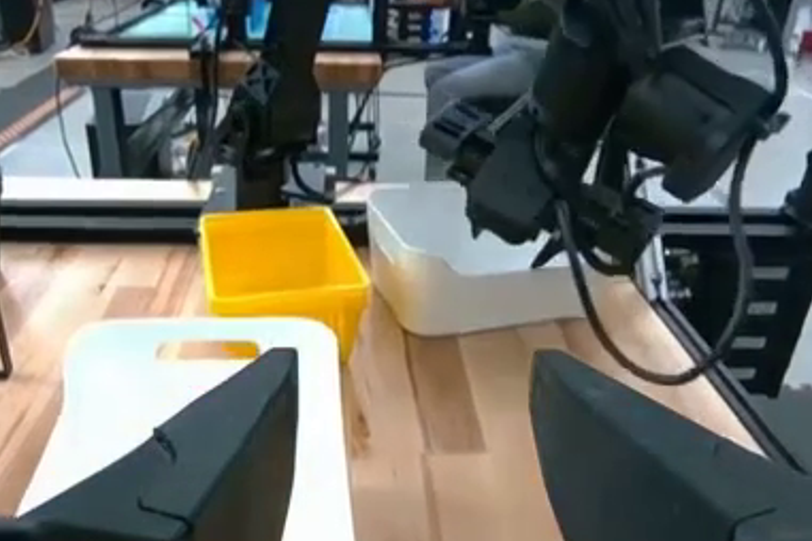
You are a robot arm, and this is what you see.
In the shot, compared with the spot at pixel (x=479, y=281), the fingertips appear lower.
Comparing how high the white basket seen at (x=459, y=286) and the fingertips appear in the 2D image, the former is higher.
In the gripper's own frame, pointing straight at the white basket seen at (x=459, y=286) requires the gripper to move down.
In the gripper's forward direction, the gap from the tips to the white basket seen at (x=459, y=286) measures 42 centimetres.
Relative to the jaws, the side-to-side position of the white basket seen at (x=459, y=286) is 7 centimetres to the right.
